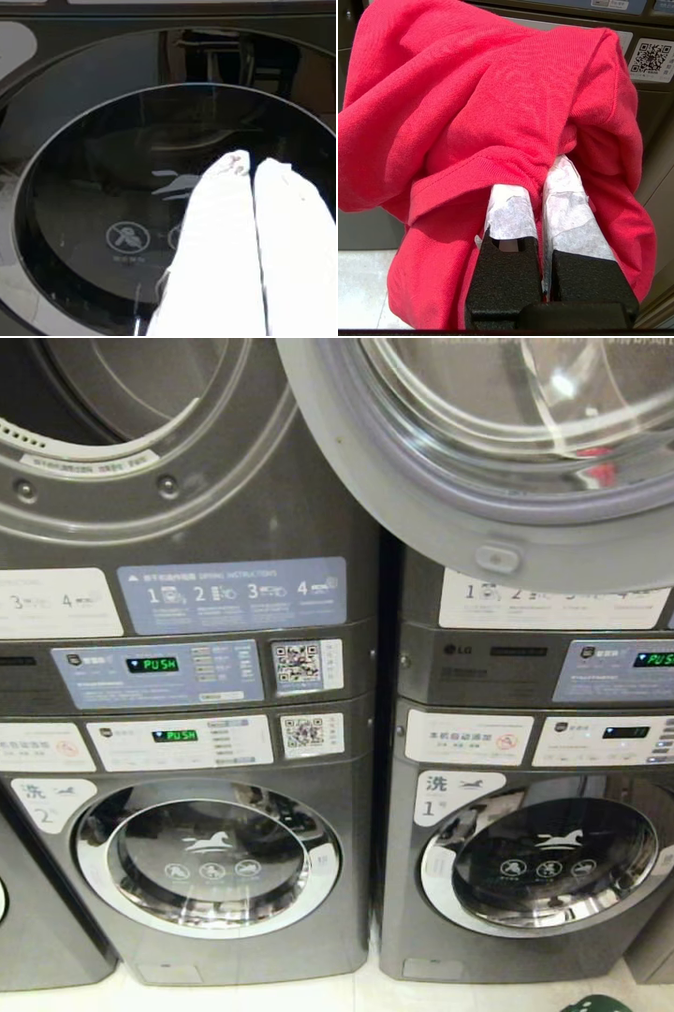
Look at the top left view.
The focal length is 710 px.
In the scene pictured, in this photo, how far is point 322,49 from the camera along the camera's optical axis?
68.7 cm

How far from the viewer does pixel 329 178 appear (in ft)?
2.646

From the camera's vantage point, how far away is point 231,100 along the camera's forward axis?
0.735m

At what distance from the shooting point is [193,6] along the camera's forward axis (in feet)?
2.106

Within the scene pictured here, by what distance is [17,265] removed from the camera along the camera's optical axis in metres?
0.869

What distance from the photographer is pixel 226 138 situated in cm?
76.5

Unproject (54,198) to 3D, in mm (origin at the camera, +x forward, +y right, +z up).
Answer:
(818, -127, -35)

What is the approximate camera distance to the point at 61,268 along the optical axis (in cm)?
90.5

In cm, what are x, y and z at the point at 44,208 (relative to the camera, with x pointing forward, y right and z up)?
(82.8, -14.2, -4.7)

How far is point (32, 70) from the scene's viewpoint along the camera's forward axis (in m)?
0.686

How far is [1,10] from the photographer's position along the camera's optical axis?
0.644m

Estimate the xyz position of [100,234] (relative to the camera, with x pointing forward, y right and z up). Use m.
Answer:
(0.863, -0.081, -0.080)
